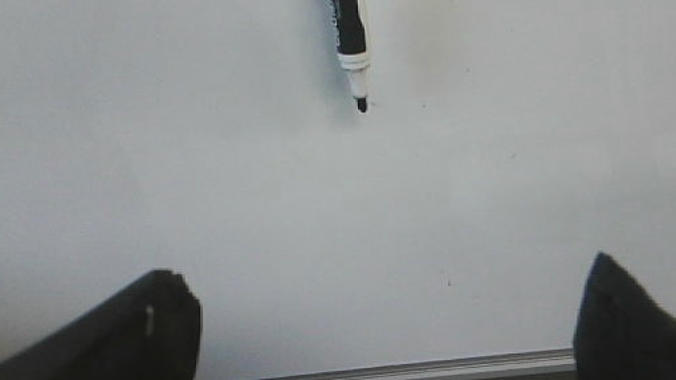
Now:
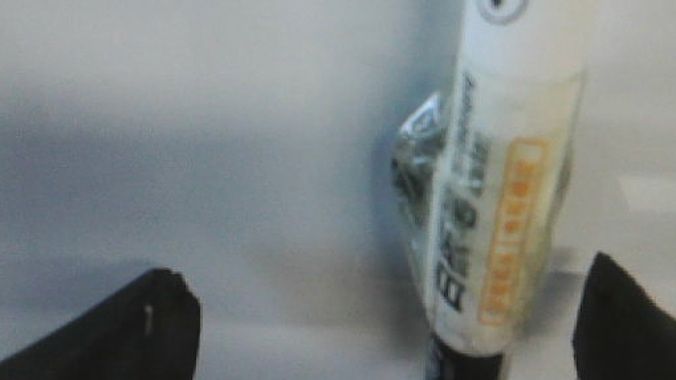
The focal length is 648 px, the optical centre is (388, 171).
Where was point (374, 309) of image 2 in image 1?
[318, 21]
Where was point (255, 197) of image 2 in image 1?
out of view
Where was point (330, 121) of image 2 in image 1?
out of view
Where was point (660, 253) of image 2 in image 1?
out of view
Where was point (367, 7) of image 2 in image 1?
out of view
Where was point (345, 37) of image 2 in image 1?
out of view
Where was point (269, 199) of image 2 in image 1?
out of view
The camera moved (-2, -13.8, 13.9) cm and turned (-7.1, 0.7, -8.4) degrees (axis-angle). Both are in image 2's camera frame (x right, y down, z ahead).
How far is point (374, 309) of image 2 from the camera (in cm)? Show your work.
Match in image 1: (318, 21)
Lens distortion: small
Without the rotation = (318, 21) rotated by (7.1, -0.7, 8.4) degrees = (337, -76)
Disparity in y = -76 − 309 = -385 px
Pixels from centre = -76 − 171 = -247 px
Depth = (focal length × move down − pixels from centre × move ahead) ÷ disparity = (648 × (-13.8) − (-247) × 13.9) ÷ (-385) = (-8942.4 − (-3433.3)) ÷ (-385) = -5509.1 ÷ (-385) = 14.3 cm
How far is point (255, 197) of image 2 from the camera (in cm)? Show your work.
Match in image 1: out of view, so can't triangulate
Estimated depth ≈ 12.7 cm
